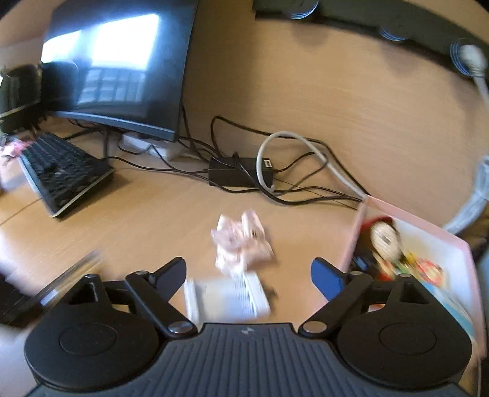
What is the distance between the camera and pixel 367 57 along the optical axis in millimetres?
269

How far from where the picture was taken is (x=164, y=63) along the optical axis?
0.286m

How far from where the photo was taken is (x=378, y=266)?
19.3 centimetres

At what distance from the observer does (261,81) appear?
1.208ft

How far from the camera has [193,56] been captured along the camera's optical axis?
15.59 inches

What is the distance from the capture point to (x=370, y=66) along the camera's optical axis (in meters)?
0.274

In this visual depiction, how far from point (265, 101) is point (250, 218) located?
0.753 feet

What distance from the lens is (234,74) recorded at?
0.383m

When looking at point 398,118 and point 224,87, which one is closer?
point 398,118

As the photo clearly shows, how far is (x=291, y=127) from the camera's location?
0.388 metres

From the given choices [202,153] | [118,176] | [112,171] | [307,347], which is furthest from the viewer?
[202,153]

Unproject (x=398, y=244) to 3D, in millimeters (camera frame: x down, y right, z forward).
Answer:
(48, 184, 234)

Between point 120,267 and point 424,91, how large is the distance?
0.492 meters

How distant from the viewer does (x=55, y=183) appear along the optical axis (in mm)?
293

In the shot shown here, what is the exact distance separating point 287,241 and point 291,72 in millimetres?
276

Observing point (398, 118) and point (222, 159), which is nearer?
point (398, 118)

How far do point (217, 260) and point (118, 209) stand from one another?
18.2cm

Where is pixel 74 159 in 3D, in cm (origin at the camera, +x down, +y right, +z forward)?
(-8.9, -33.3, 34.2)

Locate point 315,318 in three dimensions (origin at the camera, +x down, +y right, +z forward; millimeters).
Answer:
(34, 21, 61)

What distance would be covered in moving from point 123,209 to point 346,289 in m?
0.330

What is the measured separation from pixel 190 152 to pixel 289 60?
11.01 inches

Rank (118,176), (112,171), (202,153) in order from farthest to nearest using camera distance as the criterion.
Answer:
(202,153), (118,176), (112,171)

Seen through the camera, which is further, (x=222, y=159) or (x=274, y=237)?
(x=222, y=159)
